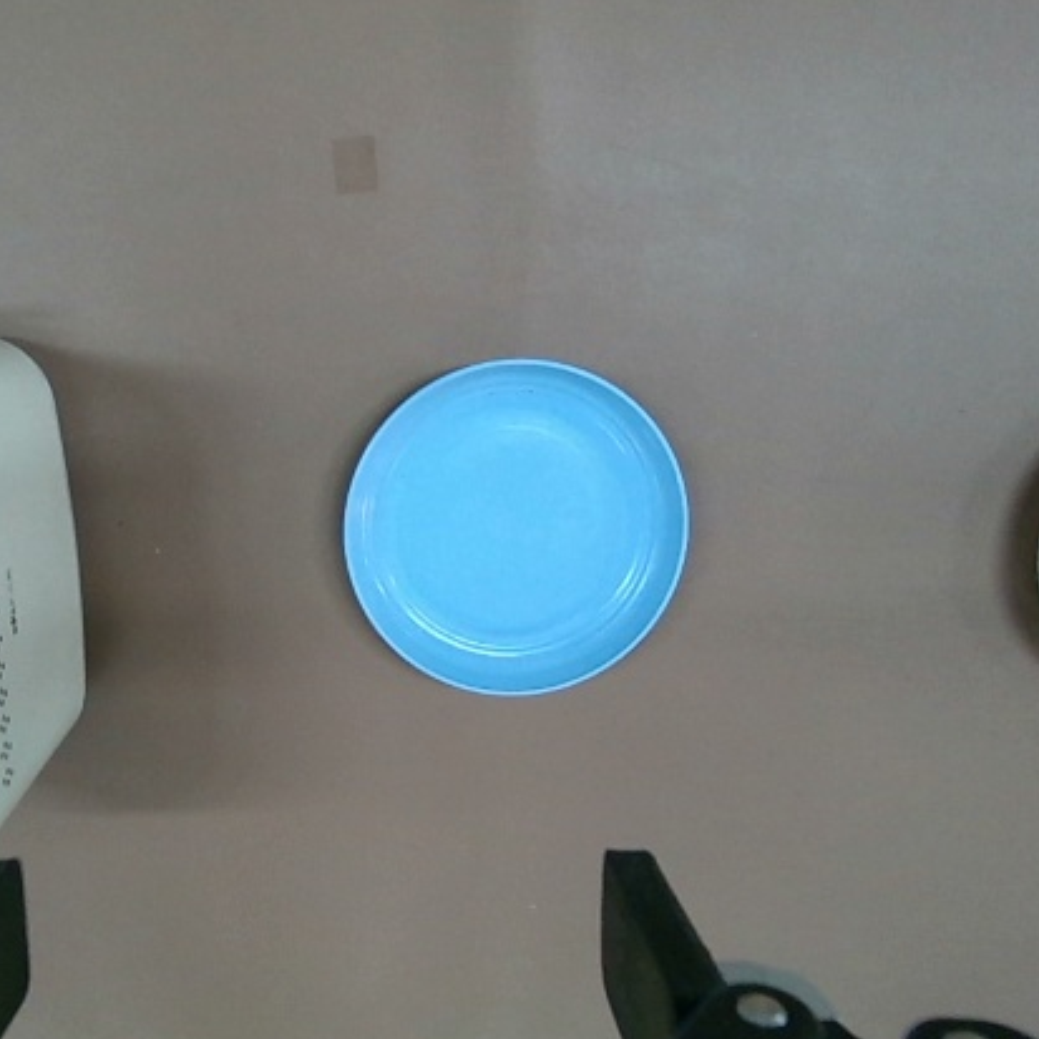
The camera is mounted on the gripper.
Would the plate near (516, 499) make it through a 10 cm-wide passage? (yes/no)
No
